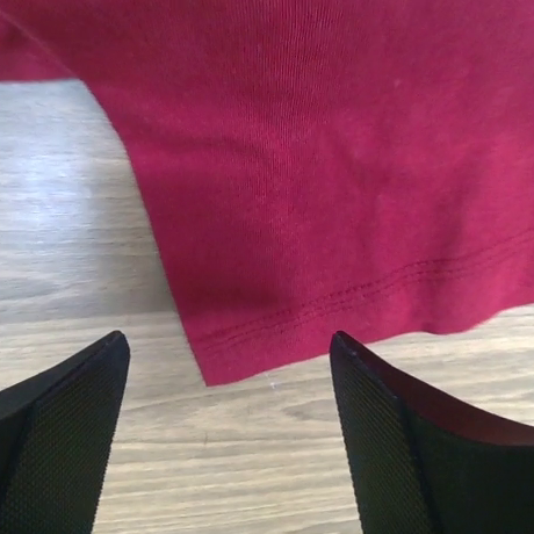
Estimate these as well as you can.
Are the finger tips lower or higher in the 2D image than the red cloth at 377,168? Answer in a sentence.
In the 2D image, the finger tips appear lower than the red cloth at 377,168.
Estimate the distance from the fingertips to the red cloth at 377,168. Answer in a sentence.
The red cloth at 377,168 sits 8 centimetres from the gripper's fingertips.
